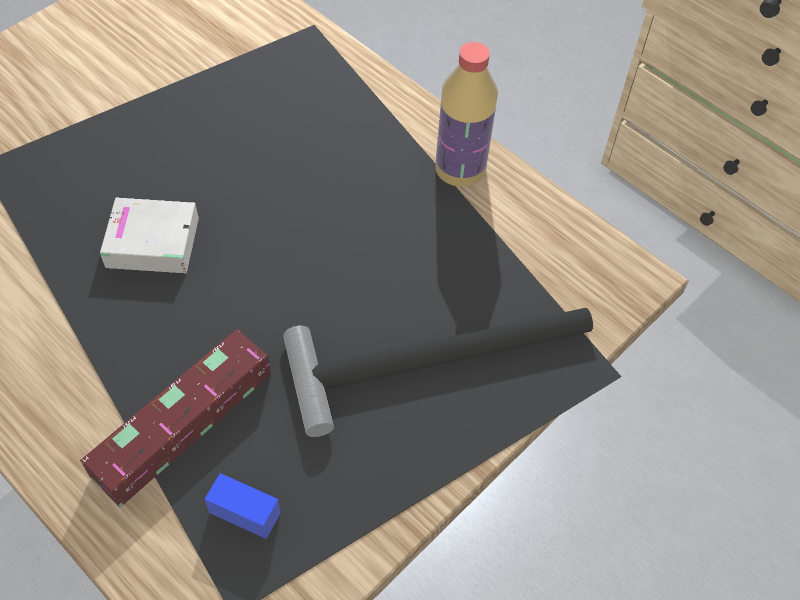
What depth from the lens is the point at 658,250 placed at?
202.8 centimetres

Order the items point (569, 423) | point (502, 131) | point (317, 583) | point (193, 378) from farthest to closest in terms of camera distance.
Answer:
point (502, 131)
point (569, 423)
point (193, 378)
point (317, 583)

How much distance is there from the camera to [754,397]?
1848 millimetres

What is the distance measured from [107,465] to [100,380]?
0.392ft

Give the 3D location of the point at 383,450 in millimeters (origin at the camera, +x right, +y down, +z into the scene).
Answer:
(-16, 142, 938)

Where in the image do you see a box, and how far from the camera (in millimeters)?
[176,417], 907 millimeters

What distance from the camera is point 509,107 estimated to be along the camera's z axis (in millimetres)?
2236

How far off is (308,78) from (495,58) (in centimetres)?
120.4

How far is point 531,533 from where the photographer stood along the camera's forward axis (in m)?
1.691

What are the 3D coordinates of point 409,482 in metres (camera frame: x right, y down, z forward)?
(0.009, 0.170, 0.921)

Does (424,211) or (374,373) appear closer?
(374,373)

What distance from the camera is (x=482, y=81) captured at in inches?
39.48

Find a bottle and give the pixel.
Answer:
(466, 118)

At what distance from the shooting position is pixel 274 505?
0.870 meters

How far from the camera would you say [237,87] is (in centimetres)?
119.1

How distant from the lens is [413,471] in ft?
3.041

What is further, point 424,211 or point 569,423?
point 569,423

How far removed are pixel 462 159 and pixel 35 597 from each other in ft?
3.470

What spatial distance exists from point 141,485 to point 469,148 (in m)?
0.482
